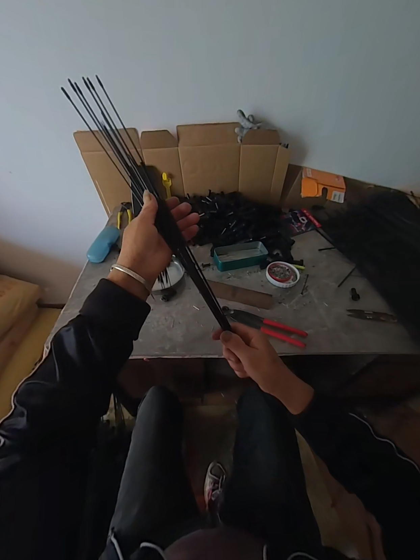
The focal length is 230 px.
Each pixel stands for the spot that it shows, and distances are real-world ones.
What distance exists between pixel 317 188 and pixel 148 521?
39.83 inches

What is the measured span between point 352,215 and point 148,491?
3.324 ft

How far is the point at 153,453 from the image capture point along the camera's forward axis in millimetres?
538

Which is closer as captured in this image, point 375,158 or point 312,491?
point 312,491

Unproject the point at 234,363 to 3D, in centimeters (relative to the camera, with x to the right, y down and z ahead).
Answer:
(3.8, 13.1, 36.1)

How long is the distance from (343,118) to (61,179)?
139.1cm

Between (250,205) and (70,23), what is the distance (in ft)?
2.781

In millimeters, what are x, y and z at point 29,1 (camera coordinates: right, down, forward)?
(-567, -872, 720)

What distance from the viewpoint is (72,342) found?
25.4 cm

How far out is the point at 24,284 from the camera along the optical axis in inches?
45.34

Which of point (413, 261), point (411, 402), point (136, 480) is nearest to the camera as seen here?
point (136, 480)

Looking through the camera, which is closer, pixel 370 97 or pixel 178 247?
pixel 178 247

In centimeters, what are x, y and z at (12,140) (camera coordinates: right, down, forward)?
(-83.9, -59.1, 97.4)

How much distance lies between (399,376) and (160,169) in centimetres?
140.9

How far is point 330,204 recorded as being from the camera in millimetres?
935

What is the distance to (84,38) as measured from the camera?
0.796 m

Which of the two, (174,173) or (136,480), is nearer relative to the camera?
(136,480)

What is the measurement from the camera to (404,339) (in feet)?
1.785

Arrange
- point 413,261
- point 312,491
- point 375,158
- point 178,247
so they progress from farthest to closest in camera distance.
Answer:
point 375,158 > point 312,491 > point 413,261 > point 178,247

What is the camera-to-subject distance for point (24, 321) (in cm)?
112.1

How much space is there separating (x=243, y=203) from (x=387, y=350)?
1.923ft

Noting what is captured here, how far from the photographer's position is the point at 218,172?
0.826 meters

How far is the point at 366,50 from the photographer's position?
939 mm
